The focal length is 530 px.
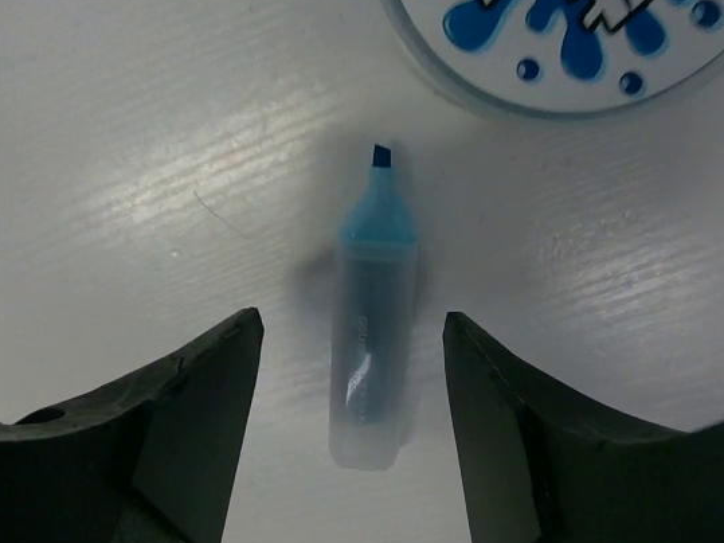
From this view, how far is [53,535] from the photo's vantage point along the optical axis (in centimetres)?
6.0

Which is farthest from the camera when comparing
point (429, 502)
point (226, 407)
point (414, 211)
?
point (429, 502)

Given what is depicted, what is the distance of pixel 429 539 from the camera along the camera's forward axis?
0.638 feet

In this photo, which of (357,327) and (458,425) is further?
(357,327)

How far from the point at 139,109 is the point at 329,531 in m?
0.160

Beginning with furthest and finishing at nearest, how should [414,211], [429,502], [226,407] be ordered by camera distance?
[429,502]
[414,211]
[226,407]

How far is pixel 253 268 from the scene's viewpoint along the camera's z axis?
16.7 centimetres

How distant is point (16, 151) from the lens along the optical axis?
6.42 inches

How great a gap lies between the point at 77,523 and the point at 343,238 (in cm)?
10.3

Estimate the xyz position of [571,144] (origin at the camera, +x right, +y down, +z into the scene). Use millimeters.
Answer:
(59, -36, 145)

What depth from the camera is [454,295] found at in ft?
0.535

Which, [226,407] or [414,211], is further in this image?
[414,211]

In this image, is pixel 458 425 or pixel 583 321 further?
pixel 583 321

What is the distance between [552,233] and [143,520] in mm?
126

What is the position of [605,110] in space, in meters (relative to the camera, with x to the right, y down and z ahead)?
(0.037, -0.024, 0.079)

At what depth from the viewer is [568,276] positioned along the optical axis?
0.157 m

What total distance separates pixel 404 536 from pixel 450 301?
0.094 metres

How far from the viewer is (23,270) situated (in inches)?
6.94

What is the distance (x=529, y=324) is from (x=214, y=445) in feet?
0.332

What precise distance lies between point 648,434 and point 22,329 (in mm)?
194

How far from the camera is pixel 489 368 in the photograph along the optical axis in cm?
9.9

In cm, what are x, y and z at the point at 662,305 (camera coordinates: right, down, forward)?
(9.1, 1.0, 15.7)

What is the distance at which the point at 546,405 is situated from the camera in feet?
0.270
